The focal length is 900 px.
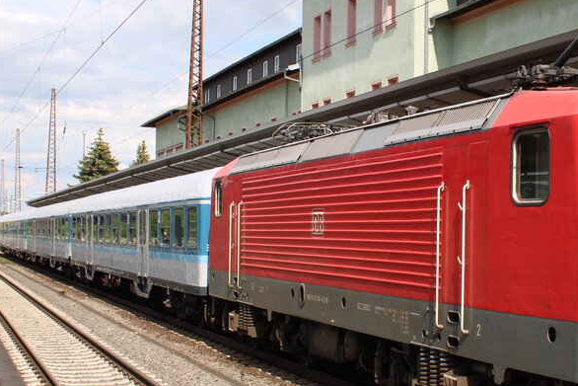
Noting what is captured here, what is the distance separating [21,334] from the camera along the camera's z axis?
1747cm

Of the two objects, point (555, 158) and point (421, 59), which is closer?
point (555, 158)

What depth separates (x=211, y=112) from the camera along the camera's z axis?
50.9 metres

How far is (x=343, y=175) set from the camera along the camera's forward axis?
36.1 feet

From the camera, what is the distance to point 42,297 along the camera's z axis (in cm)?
2739

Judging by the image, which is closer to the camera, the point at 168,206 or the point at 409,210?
the point at 409,210

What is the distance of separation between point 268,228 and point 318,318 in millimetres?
2341

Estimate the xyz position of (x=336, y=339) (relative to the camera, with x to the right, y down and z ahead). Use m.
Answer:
(0.61, 1.86, 11.46)

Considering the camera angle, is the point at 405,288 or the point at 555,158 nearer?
the point at 555,158

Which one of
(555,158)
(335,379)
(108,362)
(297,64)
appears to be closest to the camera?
(555,158)

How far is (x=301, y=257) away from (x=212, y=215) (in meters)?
4.54

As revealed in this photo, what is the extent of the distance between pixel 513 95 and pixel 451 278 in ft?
5.97

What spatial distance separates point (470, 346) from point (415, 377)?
1.57 m

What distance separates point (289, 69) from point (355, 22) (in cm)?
562

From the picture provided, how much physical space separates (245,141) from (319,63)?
15347 mm

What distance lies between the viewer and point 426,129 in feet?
30.0

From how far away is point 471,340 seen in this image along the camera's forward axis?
801 cm

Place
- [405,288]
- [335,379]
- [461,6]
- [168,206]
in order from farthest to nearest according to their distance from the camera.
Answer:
[461,6] → [168,206] → [335,379] → [405,288]

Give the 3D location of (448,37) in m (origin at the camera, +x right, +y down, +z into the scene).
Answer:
(4.87, -4.77, 27.47)

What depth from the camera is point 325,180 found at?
11.5 meters

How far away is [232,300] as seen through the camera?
50.0 feet

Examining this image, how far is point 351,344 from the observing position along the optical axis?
36.3 ft

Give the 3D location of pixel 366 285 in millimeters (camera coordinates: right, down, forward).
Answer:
(878, 1051, 10190)
